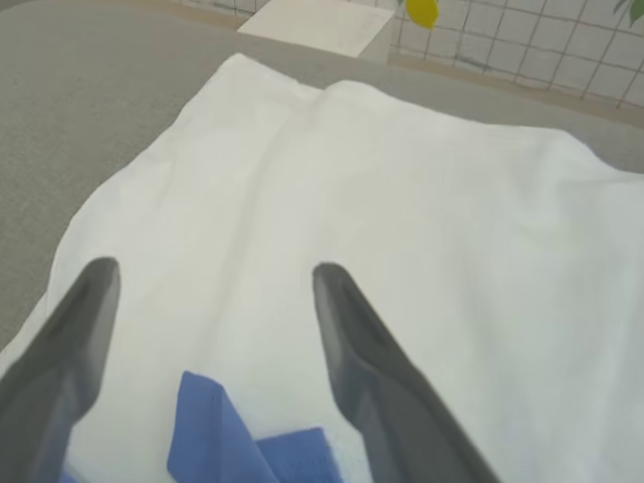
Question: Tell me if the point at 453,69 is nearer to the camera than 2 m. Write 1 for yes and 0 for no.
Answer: 1

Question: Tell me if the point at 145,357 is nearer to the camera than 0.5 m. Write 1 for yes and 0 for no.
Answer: 1

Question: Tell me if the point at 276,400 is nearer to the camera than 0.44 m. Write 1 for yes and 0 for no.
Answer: 1

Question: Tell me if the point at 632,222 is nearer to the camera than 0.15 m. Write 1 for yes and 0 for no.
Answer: 0

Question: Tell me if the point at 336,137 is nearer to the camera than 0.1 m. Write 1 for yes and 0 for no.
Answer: 0

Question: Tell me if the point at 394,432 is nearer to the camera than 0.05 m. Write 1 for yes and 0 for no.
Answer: 0

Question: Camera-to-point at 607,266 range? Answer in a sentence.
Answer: Looking through the camera, the point at 607,266 is about 0.277 m away.

